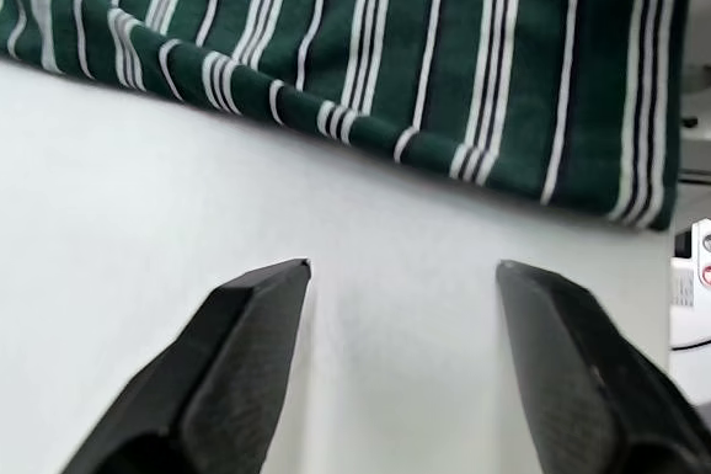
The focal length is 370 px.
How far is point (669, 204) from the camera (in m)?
0.10
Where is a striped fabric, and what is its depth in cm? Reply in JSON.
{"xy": [496, 49], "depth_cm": 11.4}
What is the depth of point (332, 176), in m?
0.13
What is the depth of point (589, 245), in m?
0.11
